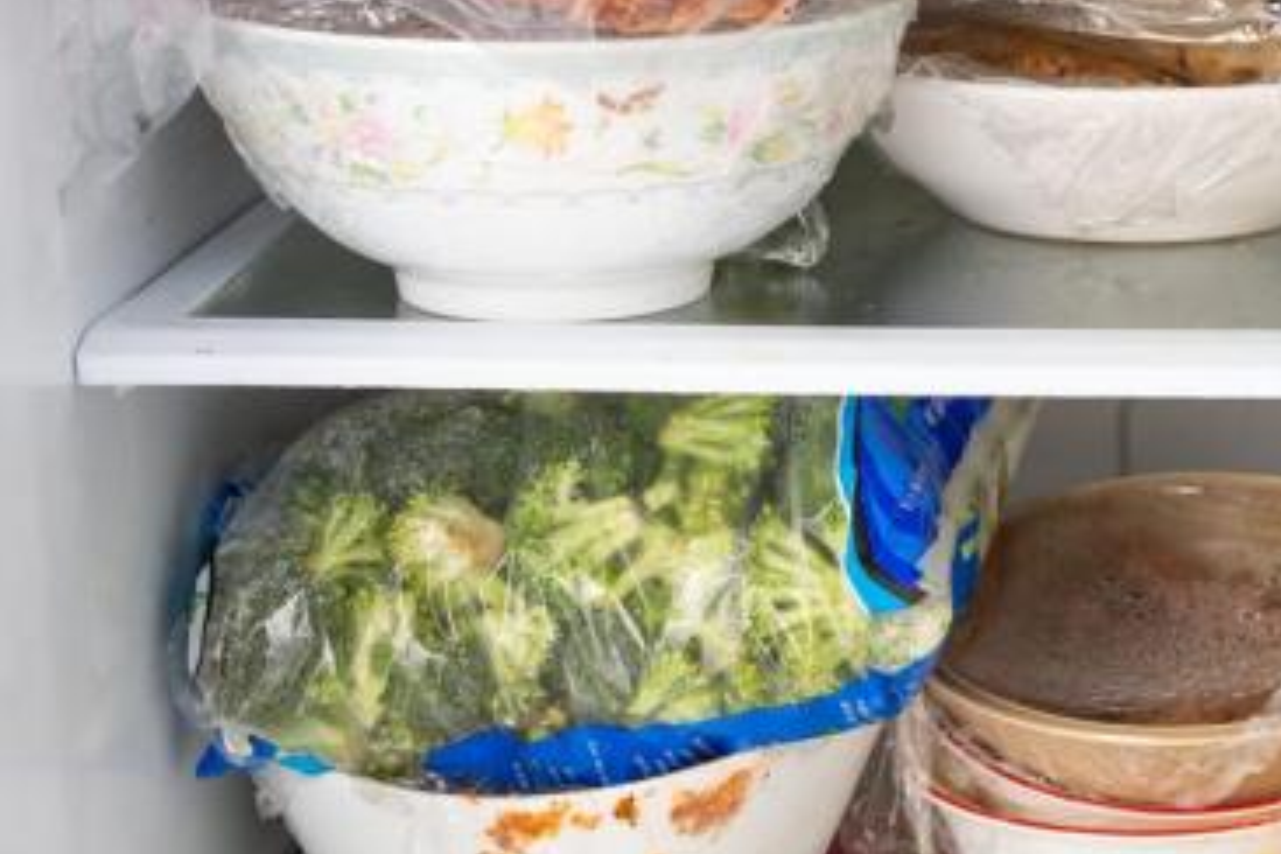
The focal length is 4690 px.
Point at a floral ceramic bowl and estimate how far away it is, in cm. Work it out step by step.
Location: (554, 148)
Opposite edges: (253, 162), (883, 99)
Apparent size = √((883 - 253)² + (162 - 99)²) = 633 px
Physical size ≈ 21.0 cm
Distance = focal length · physical size / apparent size = 4690 · 21.0 / 633 = 155.6 cm
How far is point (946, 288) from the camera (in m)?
1.661
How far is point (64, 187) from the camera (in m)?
1.535
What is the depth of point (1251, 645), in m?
1.819
